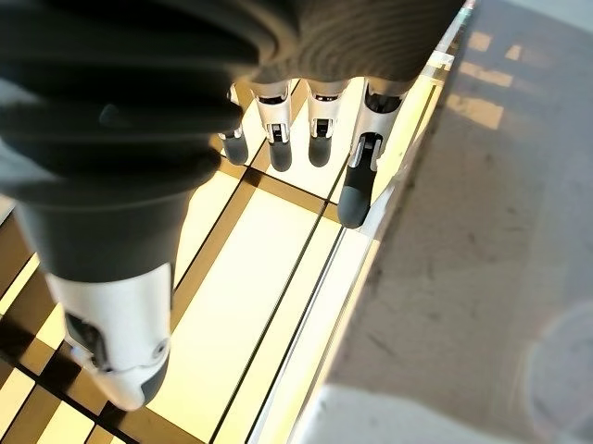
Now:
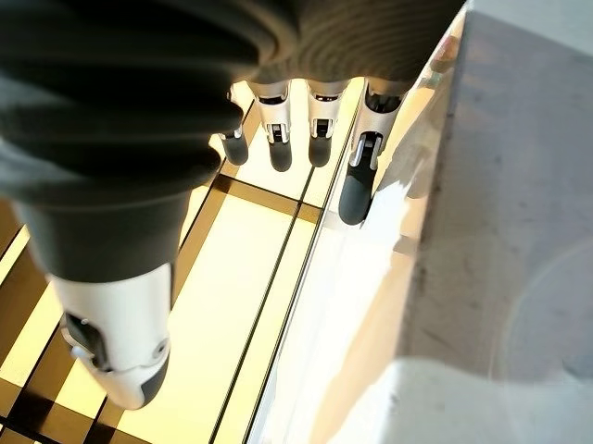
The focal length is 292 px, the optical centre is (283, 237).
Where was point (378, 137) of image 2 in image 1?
[378, 138]
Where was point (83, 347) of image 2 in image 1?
on the gripper
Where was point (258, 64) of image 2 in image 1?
on the gripper
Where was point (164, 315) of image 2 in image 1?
on the gripper
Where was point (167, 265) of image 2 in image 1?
on the gripper
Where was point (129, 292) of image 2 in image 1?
on the gripper
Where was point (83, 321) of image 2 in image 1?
on the gripper
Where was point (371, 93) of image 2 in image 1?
on the gripper
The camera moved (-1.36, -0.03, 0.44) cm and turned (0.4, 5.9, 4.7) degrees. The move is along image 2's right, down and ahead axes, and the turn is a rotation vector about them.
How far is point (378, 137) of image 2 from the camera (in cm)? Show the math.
Same point in image 1: (378, 138)
Lens distortion: small
With the camera's turn undone = (378, 138) rotated by (-0.4, -5.9, -4.7) degrees = (338, 137)
Disparity in x = 338 - 378 = -40 px
Pixels from centre = 338 - 283 = 55 px
Depth = (focal length * move right - pixels from centre * move ahead) / disparity = (292 * (-1.36) - 55 * 0.44) / (-40) = (-397.12 - 24.2) / (-40) = -421.32 / (-40) = 10.5 cm
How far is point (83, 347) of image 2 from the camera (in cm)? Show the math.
Same point in image 1: it moves with the camera, so can't triangulate
Estimated depth ≈ 6.9 cm
